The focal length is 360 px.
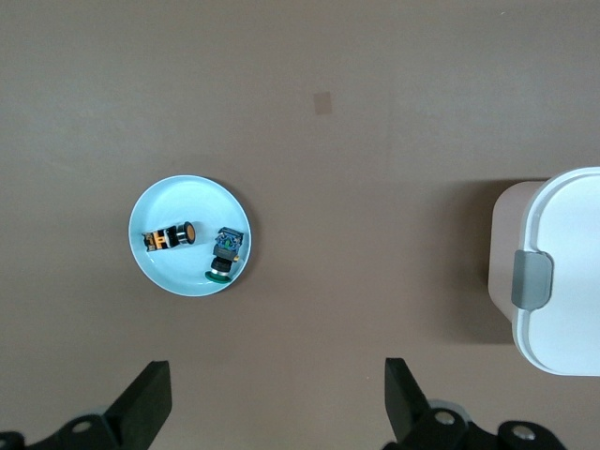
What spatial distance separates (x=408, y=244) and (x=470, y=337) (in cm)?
18.2

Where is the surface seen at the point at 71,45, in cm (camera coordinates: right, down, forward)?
(-32.9, -26.2, 51.2)

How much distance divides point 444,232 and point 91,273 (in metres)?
0.55

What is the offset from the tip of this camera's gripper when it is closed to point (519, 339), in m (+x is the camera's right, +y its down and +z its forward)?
(0.257, 0.064, 0.245)

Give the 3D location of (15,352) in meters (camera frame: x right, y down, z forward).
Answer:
(-0.484, 0.207, 0.607)

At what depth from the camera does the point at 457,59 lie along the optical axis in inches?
19.36

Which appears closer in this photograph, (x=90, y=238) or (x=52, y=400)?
(x=90, y=238)

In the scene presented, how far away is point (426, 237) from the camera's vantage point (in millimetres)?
539

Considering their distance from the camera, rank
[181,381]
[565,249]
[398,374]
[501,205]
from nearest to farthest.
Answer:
1. [398,374]
2. [565,249]
3. [501,205]
4. [181,381]

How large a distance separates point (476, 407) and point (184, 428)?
490 millimetres

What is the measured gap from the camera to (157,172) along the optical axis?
1.775 feet

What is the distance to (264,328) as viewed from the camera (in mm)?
578

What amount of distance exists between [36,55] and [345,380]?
67.3 centimetres

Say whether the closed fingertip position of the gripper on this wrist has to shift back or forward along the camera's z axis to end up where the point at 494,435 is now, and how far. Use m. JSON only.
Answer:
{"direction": "back", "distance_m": 0.061}

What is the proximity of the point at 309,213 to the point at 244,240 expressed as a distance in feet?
0.35

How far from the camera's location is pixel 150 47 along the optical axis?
0.51 m

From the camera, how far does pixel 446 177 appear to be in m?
0.52

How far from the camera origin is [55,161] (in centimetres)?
54.5

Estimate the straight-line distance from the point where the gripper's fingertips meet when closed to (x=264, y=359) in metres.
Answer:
0.45

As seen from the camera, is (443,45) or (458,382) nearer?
(443,45)

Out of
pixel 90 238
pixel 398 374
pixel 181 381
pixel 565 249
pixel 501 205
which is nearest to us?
pixel 398 374

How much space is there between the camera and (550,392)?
575 millimetres

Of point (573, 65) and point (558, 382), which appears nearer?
point (573, 65)

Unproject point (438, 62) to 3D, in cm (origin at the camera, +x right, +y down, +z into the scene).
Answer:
(18.5, -22.8, 49.4)

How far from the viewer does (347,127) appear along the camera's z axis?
51.6 centimetres

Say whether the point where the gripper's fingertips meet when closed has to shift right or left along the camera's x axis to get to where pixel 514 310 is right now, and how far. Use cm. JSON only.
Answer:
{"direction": "right", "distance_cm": 25.3}

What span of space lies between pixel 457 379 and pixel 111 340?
22.32 inches
